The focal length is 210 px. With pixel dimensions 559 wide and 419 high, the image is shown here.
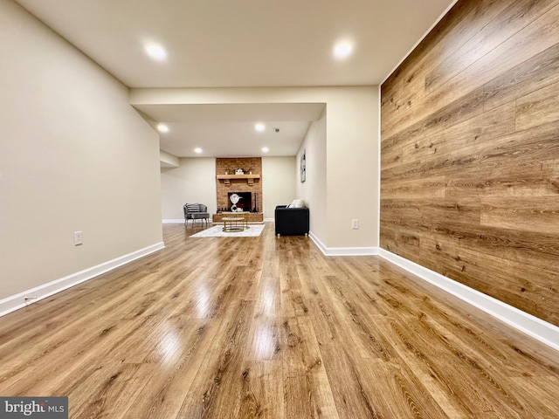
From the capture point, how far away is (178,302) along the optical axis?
163 centimetres

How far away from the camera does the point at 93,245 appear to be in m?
2.25

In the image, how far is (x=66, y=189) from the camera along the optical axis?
199cm

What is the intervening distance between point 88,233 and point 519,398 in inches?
128

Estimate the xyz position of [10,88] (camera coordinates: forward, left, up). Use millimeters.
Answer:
(1583, 2012, 906)

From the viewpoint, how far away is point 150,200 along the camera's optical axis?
10.7 ft

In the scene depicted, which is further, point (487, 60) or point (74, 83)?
point (74, 83)

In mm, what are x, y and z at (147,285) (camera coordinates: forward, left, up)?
(1983, 1242, -709)

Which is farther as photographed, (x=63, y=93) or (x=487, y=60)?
(x=63, y=93)

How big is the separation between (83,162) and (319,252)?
9.79 ft

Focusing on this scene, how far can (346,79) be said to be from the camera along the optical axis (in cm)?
270

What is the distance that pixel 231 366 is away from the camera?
3.21 feet

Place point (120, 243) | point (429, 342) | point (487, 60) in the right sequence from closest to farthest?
1. point (429, 342)
2. point (487, 60)
3. point (120, 243)

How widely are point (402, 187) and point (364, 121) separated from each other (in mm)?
1102

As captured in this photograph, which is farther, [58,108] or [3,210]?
[58,108]

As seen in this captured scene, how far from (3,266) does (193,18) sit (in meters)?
2.38

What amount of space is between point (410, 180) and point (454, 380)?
70.9 inches

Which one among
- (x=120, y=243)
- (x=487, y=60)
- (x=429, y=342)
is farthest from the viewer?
(x=120, y=243)

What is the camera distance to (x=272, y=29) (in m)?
1.88

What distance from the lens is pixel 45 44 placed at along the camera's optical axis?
5.94 ft

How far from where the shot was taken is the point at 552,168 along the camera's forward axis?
111cm

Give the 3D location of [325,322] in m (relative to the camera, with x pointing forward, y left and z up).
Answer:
(1.33, -0.29, -0.71)

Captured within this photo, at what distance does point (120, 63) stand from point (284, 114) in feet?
6.76
